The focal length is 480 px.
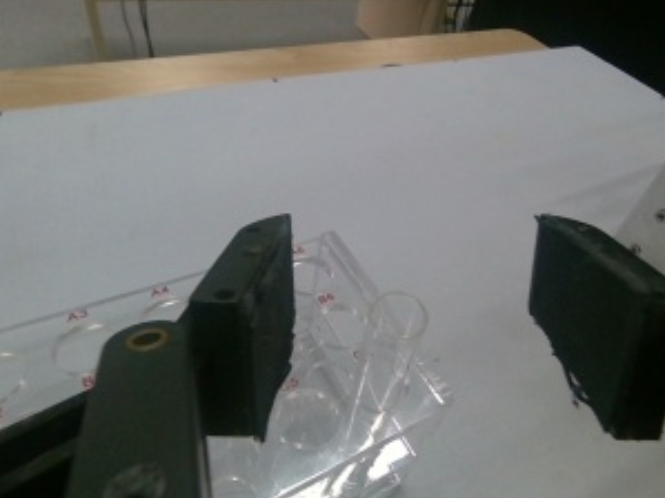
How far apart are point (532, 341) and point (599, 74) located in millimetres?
410

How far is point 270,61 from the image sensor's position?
0.480 meters

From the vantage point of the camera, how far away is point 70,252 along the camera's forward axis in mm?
261

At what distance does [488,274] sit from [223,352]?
9.29 inches

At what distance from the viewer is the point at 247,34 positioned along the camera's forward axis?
2.010 m

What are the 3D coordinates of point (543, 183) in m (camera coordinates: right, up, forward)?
(0.160, 0.050, 0.355)

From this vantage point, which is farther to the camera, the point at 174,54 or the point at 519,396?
the point at 174,54

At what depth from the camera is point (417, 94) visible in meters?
0.429

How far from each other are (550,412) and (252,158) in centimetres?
23.8

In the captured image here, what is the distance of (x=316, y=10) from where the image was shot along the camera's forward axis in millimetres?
2312

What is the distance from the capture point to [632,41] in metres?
0.993

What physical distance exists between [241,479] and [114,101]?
1.061 feet

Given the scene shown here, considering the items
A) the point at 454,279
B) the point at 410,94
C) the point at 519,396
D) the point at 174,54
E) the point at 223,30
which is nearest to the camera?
the point at 519,396

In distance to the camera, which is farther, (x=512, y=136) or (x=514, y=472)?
(x=512, y=136)

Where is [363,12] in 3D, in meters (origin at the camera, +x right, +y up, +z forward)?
(0.148, 1.112, 2.245)

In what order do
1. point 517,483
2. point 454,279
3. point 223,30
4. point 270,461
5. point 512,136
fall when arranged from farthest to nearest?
point 223,30 > point 512,136 > point 454,279 > point 517,483 > point 270,461

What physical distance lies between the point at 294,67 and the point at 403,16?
64.40 inches

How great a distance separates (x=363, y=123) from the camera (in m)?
0.384

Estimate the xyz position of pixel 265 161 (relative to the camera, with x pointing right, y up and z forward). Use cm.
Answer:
(-4.5, 6.0, 33.5)

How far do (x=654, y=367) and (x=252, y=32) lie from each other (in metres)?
2.209

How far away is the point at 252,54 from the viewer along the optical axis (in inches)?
19.14

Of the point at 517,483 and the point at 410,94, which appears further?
the point at 410,94

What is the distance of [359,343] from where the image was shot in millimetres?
155
